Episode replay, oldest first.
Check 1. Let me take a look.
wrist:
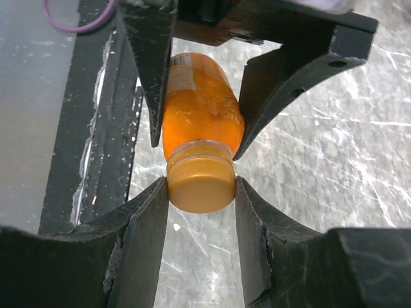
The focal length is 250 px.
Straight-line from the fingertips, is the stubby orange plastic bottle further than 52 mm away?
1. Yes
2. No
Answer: 2
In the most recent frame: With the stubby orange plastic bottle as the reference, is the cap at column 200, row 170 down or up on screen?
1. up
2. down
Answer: 2
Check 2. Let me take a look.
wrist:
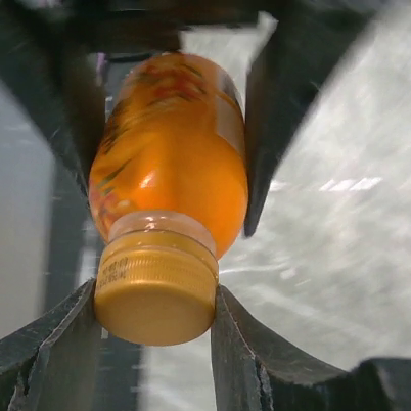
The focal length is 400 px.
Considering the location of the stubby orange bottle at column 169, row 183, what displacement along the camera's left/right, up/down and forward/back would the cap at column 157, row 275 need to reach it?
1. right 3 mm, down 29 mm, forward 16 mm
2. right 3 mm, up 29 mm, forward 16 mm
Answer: 2
